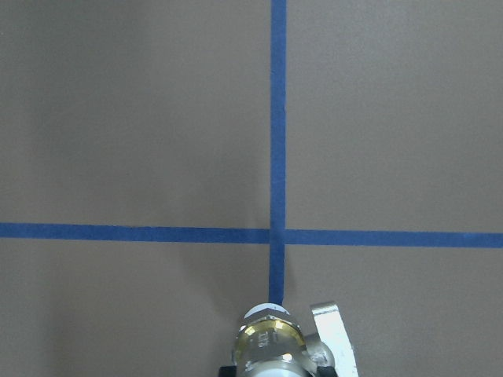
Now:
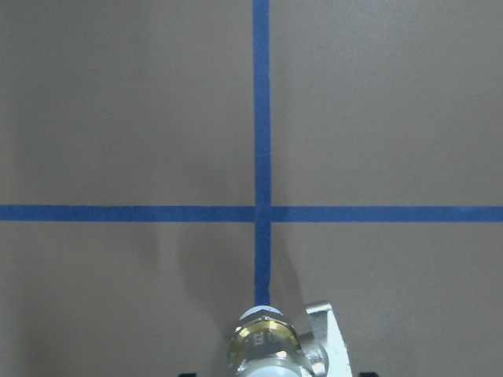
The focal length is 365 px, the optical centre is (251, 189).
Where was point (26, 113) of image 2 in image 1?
[56, 137]
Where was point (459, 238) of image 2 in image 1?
[462, 262]
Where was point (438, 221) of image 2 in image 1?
[442, 246]
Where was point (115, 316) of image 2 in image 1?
[136, 331]
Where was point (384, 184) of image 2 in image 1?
[392, 210]
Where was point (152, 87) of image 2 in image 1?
[175, 115]
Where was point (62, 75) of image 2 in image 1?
[91, 103]
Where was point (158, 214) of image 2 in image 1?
[178, 235]
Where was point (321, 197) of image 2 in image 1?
[332, 221]
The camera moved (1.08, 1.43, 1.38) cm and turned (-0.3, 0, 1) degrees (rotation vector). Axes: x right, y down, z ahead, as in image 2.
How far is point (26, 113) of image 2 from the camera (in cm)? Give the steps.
Same point in image 1: (56, 137)
Lens distortion: small
Corrected for the turn = (56, 137) rotated by (0.3, 0, -1) degrees = (55, 138)
Disparity in x = 55 − 26 = 29 px
Pixels from centre = 55 − 251 = -196 px
Depth = (focal length × move right − pixels from centre × move ahead) / disparity = (365 × 1.08 − (-196) × 1.38) / 29 = (394.2 − (-270.48)) / 29 = 664.68 / 29 = 22.9 cm
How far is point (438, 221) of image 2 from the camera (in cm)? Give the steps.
Same point in image 1: (442, 246)
Lens distortion: small
Corrected for the turn = (442, 246) rotated by (0.3, 0, -1) degrees = (443, 241)
Disparity in y = 241 − 221 = 20 px
Pixels from centre = 241 − 189 = 52 px
Depth = (focal length × move down − pixels from centre × move ahead) / disparity = (365 × 1.43 − 52 × 1.38) / 20 = (521.95 − 71.76) / 20 = 450.19 / 20 = 22.5 cm
